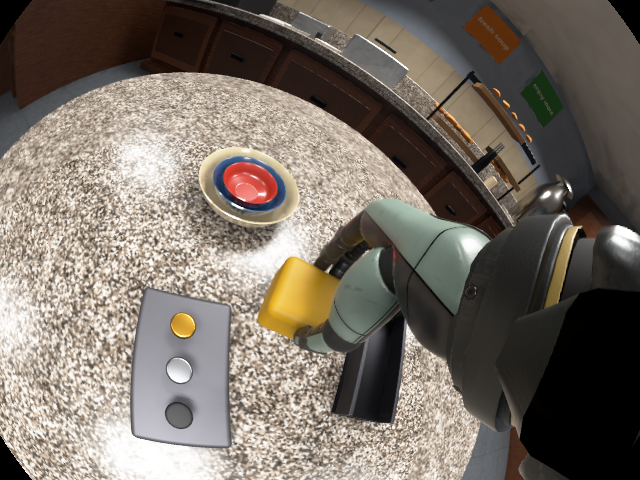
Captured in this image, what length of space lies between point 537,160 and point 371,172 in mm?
3898

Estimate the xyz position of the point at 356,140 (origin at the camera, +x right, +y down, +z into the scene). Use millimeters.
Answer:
(174, -474, 996)

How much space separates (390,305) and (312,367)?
0.316 m

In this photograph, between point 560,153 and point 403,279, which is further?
point 560,153

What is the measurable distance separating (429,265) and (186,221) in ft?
1.318

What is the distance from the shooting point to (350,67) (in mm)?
1310

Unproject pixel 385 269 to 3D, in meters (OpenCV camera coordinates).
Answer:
(0.026, 0.012, 0.086)

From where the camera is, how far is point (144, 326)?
22.2 centimetres

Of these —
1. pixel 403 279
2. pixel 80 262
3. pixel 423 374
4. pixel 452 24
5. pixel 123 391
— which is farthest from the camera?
pixel 452 24

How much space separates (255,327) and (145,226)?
0.255 metres

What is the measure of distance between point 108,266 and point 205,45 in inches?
97.25

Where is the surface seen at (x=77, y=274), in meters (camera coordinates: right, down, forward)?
(-0.367, 0.052, 0.196)

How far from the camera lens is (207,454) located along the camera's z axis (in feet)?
0.583

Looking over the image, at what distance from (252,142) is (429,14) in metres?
3.340

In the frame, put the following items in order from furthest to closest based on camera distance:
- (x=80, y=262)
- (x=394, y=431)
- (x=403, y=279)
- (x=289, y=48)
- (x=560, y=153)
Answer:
(x=560, y=153) > (x=289, y=48) > (x=394, y=431) > (x=80, y=262) > (x=403, y=279)

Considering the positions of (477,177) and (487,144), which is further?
(487,144)

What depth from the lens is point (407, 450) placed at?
308 mm

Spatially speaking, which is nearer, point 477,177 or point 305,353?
point 305,353

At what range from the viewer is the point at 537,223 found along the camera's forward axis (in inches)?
1.44

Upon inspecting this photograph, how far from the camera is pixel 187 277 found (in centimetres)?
31.0

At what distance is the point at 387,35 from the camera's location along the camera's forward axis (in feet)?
6.729

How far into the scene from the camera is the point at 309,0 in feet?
6.154

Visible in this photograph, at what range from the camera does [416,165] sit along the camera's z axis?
1.863 metres
